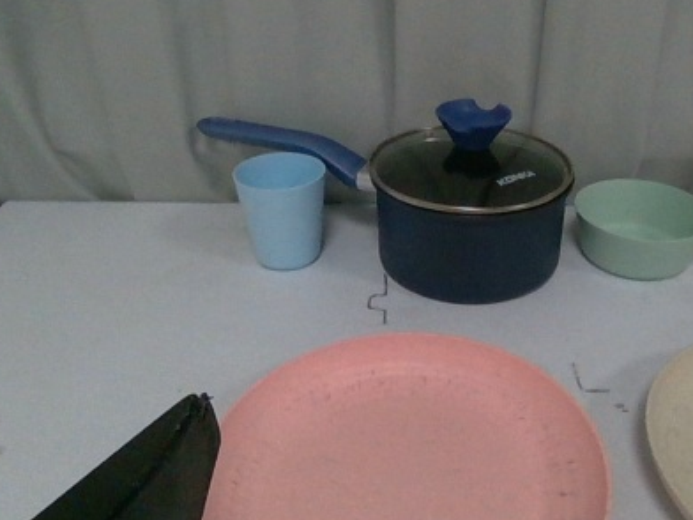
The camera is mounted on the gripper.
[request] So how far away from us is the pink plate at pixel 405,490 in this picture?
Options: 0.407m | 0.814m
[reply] 0.407m
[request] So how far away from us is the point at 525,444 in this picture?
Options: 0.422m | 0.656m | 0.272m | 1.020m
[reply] 0.422m
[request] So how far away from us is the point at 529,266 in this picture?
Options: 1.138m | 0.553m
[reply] 0.553m
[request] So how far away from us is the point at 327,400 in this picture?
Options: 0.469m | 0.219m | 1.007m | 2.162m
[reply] 0.469m
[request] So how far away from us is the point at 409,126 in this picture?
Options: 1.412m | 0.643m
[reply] 0.643m
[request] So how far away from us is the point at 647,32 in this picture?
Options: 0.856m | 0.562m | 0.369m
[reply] 0.562m
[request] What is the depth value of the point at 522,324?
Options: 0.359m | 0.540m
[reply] 0.540m
